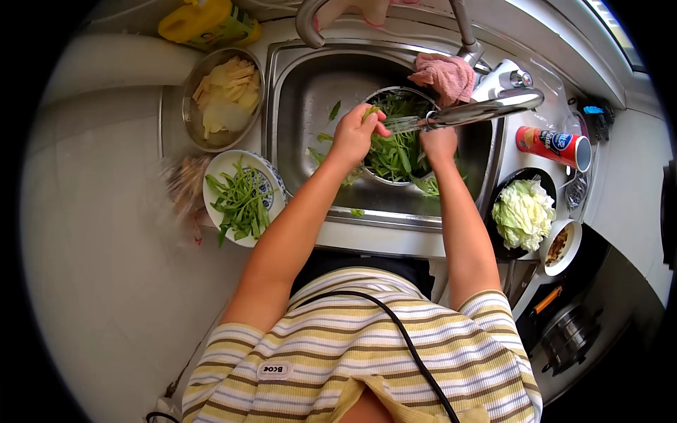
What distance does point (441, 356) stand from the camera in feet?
0.57

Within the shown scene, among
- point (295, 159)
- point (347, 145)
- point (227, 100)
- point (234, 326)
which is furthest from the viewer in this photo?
point (295, 159)

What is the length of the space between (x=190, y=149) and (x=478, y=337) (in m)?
0.69

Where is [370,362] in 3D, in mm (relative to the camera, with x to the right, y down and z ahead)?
(22, 148, 182)

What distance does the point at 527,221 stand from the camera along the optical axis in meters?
0.37

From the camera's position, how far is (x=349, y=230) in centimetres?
52.7

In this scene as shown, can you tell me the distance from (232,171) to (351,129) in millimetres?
340

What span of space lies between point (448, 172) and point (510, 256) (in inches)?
14.51

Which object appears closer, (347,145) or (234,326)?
(234,326)

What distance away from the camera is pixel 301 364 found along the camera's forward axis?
0.17 m

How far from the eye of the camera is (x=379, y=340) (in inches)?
7.92

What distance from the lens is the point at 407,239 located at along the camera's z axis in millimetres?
524

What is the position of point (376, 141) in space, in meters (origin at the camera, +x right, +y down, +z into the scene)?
(0.054, -0.144, 0.401)

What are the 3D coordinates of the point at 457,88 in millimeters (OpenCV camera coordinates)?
(203, -238, 315)

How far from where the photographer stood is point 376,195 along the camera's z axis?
2.006ft

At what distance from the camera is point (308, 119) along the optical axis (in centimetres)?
58.5

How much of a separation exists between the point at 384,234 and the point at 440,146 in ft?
0.82

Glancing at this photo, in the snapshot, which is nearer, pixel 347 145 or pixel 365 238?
pixel 347 145

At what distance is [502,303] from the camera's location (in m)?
0.21

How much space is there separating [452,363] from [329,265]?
1.240 feet

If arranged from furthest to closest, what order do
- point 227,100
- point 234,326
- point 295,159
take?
point 295,159 > point 227,100 > point 234,326

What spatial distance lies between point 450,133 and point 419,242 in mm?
276
